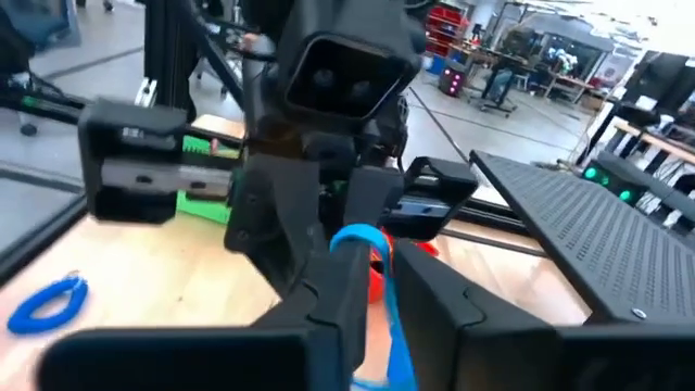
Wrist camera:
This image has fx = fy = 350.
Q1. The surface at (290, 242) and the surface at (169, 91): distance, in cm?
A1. roughly 51.0 cm

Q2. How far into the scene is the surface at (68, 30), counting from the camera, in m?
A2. roughly 2.069 m

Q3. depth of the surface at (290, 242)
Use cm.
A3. roughly 13.4 cm

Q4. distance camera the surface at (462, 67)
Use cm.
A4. roughly 522.2 cm

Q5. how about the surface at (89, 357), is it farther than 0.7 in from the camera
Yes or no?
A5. yes

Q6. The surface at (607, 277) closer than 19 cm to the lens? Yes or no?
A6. no

